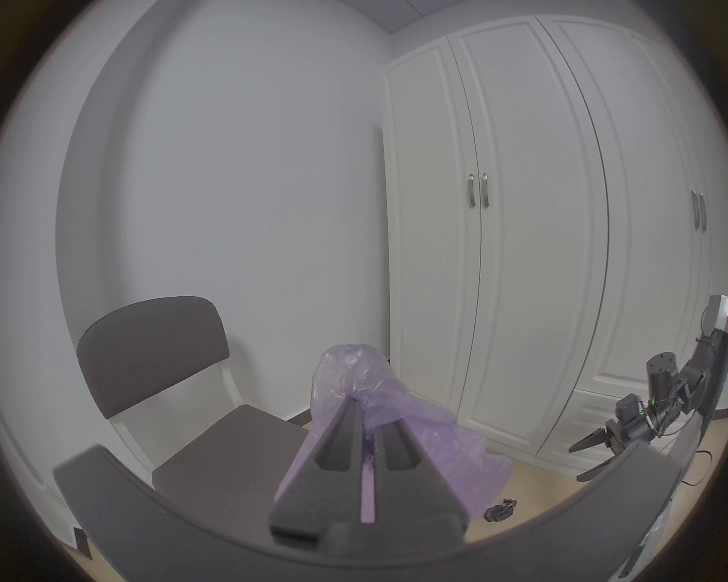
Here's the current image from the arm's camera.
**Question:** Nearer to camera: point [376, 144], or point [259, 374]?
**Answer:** point [259, 374]

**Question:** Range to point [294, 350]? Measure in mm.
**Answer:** 831

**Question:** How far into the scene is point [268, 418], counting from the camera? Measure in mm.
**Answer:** 466

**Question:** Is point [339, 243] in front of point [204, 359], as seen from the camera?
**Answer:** no

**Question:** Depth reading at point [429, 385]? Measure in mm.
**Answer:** 841

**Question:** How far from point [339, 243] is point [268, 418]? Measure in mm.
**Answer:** 780

